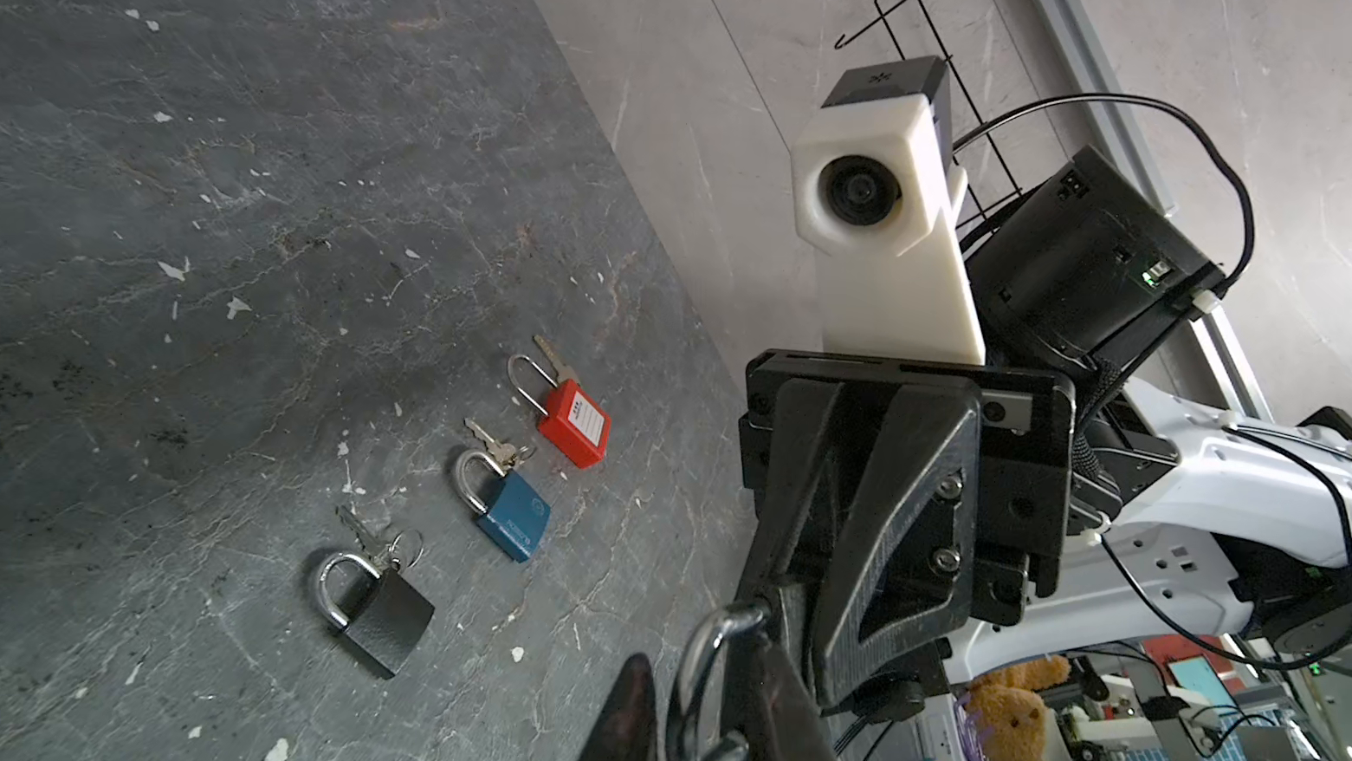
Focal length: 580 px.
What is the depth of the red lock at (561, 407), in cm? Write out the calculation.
True size: about 8.9 cm
Endpoints: (521, 354), (601, 460)
Size in pixels = sqrt((601 - 521)^2 + (460 - 354)^2) = 133 px
Distance = focal length * true size / size in pixels = 580 * 8.9 / 133 = 38.8 cm
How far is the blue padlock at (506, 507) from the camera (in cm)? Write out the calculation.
True size: about 6.2 cm
Endpoints: (458, 458), (540, 541)
Size in pixels = sqrt((540 - 458)^2 + (541 - 458)^2) = 117 px
Distance = focal length * true size / size in pixels = 580 * 6.2 / 117 = 30.7 cm
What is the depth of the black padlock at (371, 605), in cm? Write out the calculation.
True size: about 5.1 cm
Endpoints: (323, 561), (416, 645)
Size in pixels = sqrt((416 - 323)^2 + (645 - 561)^2) = 125 px
Distance = focal length * true size / size in pixels = 580 * 5.1 / 125 = 23.7 cm
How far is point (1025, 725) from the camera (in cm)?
88.5
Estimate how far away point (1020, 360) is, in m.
0.224
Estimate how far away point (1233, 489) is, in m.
0.295
